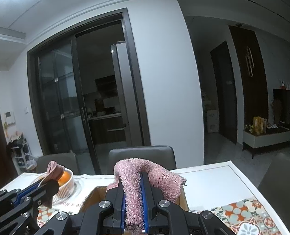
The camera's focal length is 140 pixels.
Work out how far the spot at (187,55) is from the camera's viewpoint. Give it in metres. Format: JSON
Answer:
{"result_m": 1.30}
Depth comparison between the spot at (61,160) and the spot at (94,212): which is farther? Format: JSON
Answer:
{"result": "spot at (61,160)"}
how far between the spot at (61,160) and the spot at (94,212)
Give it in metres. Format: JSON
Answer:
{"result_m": 0.87}
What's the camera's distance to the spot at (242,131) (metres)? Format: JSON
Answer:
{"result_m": 2.15}
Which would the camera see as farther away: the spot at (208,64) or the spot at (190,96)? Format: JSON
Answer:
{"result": "spot at (208,64)"}
